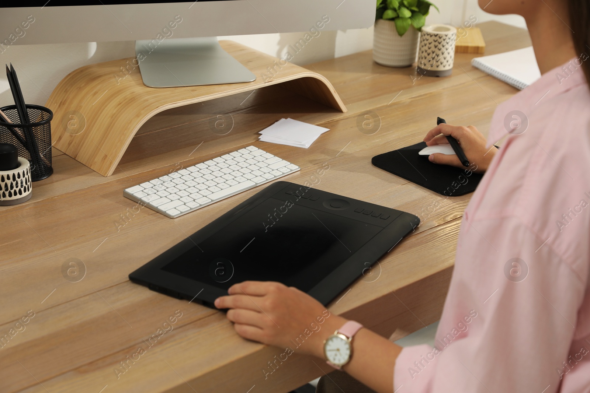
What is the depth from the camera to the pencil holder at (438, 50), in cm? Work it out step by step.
Opposite edges: (436, 24), (436, 76)
Actual size across the view ~ 14.2 cm
Size in the image = 76 - 24 = 52 px
Focal length ~ 530 px
Depth = focal length * actual size / size in the image = 530 * 14.2 / 52 = 144.7 cm
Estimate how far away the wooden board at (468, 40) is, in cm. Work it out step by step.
Opposite edges: (455, 43), (485, 43)
Actual size across the view ~ 9.2 cm
Size in the image = 485 - 455 = 30 px
Depth = focal length * actual size / size in the image = 530 * 9.2 / 30 = 162.5 cm
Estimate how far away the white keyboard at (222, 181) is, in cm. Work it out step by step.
Opposite edges: (124, 195), (299, 168)
Actual size across the view ~ 31.2 cm
Size in the image = sqrt((299 - 124)**2 + (195 - 168)**2) = 177 px
Depth = focal length * actual size / size in the image = 530 * 31.2 / 177 = 93.4 cm
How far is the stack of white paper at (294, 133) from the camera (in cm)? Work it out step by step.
Opposite edges: (259, 138), (328, 129)
Actual size across the view ~ 14.9 cm
Size in the image = sqrt((328 - 259)**2 + (138 - 129)**2) = 70 px
Depth = focal length * actual size / size in the image = 530 * 14.9 / 70 = 112.8 cm
